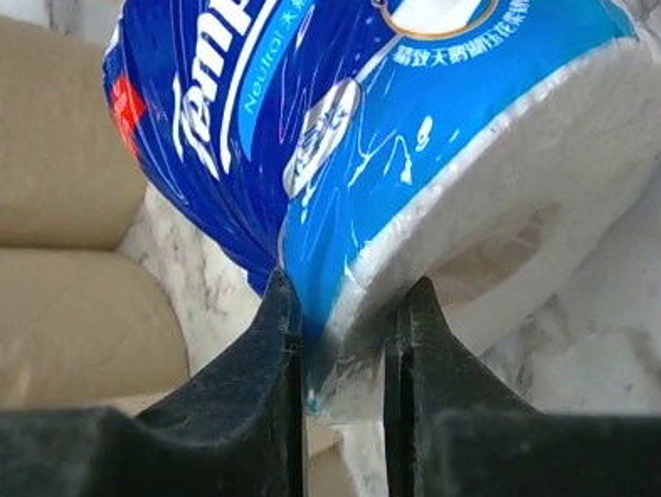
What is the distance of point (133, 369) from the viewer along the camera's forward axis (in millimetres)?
266

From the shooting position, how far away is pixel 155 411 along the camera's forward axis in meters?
0.08

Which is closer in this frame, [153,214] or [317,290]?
[317,290]

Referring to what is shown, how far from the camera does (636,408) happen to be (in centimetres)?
17.4

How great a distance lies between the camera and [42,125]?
0.27 meters

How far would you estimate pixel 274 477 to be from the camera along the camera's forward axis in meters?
0.10

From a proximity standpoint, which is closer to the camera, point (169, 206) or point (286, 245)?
point (286, 245)

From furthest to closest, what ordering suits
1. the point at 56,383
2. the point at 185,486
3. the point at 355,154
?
the point at 56,383 > the point at 355,154 > the point at 185,486

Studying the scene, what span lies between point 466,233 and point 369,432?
12.6 centimetres

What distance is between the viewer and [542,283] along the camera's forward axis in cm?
16.6

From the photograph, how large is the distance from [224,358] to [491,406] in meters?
0.04

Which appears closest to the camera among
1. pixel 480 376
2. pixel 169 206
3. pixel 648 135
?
pixel 480 376

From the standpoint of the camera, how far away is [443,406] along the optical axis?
77 mm

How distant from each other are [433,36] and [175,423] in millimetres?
71

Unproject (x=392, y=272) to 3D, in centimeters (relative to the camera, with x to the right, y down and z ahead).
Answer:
(1.1, 0.4, 11.1)

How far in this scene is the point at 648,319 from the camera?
17.2 centimetres

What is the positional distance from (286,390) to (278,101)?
0.05 metres

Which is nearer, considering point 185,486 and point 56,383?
point 185,486

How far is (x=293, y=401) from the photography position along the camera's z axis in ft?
0.34

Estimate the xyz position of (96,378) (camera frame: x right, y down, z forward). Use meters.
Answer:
(-0.085, 0.047, 0.254)

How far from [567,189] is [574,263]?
4.3 centimetres

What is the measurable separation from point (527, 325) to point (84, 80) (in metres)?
0.21

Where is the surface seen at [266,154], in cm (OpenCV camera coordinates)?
(-1.2, -1.8, 12.5)
